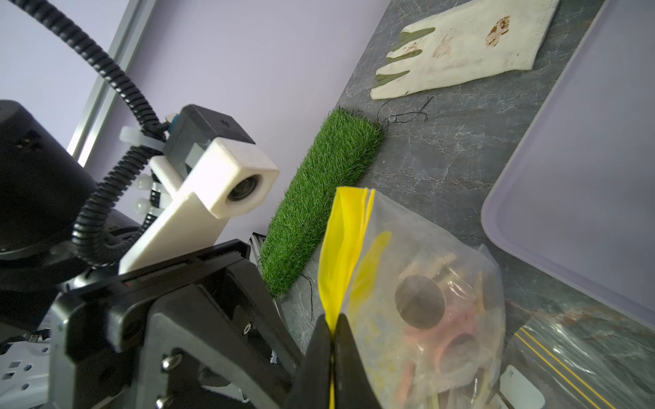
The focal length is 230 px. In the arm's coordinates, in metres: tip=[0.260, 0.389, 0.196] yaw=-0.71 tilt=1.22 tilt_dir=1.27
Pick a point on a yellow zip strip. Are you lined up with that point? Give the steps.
Yellow zip strip: pixel (597, 394)
Going straight down, the gripper lands at: (485, 346)
Error right in the image ≈ 0.056 m
Error up in the image ≈ -0.026 m
Image right, in the arm's axes = (cos(yaw), sin(yaw)) = (cos(-0.71), sin(-0.71)) = (0.758, -0.652)
Image up, in the arm's axes = (-sin(yaw), cos(yaw)) = (0.652, 0.758)
Move = error right · image right + error up · image up = 0.056 · (0.758, -0.652) + (-0.026) · (0.652, 0.758) = (0.025, -0.056) m
New position = tip + move = (0.260, 0.389) + (0.025, -0.056) = (0.285, 0.333) m
Length of the move = √(0.025² + (-0.056)²) = 0.061 m
Lined up (within 0.02 m)? 0.061 ≥ 0.02, so no
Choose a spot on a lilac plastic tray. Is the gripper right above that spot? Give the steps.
Lilac plastic tray: pixel (569, 206)
Going straight down, the gripper lands at: (485, 346)
Error right in the image ≈ 0.093 m
Error up in the image ≈ 0.089 m
Image right, in the arm's axes = (cos(yaw), sin(yaw)) = (cos(-0.71), sin(-0.71)) = (0.758, -0.652)
Image up, in the arm's axes = (-sin(yaw), cos(yaw)) = (0.652, 0.758)
Move = error right · image right + error up · image up = 0.093 · (0.758, -0.652) + 0.089 · (0.652, 0.758) = (0.129, 0.007) m
New position = tip + move = (0.260, 0.389) + (0.129, 0.007) = (0.389, 0.396) m
Length of the move = √(0.129² + 0.007²) = 0.129 m
Lined up (within 0.02 m)? 0.129 ≥ 0.02, so no
